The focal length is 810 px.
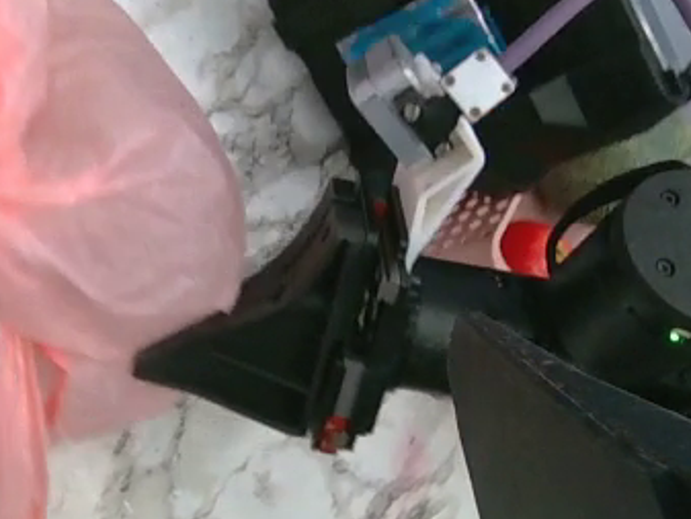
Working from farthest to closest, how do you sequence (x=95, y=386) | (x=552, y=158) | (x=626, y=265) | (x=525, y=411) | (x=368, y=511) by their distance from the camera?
(x=368, y=511) → (x=552, y=158) → (x=95, y=386) → (x=626, y=265) → (x=525, y=411)

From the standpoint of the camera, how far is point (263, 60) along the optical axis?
0.51 meters

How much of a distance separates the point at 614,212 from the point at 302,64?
0.31 m

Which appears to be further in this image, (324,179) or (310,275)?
(324,179)

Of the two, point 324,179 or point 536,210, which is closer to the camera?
point 324,179

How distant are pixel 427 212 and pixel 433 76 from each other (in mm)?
48

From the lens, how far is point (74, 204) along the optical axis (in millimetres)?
280

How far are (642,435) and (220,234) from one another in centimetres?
24.9

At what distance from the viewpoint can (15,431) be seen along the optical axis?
295mm

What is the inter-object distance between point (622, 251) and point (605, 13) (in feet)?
0.65

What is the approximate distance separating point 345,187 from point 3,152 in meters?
0.14

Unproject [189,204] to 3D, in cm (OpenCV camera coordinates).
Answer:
(-6.2, -2.2, 31.4)

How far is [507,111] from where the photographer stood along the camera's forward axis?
0.45 metres

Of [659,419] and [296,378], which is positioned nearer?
[659,419]

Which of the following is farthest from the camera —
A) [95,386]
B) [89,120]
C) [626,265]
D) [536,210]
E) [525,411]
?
[536,210]

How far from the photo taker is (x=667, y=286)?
25.9 cm

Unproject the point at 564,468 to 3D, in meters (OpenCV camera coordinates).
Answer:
(0.027, 0.026, 0.104)

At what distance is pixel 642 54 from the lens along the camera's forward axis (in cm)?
41.7

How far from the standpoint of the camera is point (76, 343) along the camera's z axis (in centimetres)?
30.5

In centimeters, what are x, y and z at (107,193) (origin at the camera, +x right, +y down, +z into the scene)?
(-8.8, -2.4, 28.9)

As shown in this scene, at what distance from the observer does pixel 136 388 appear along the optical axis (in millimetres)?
348

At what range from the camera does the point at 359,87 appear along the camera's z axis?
28.7 cm

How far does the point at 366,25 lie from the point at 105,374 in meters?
0.25
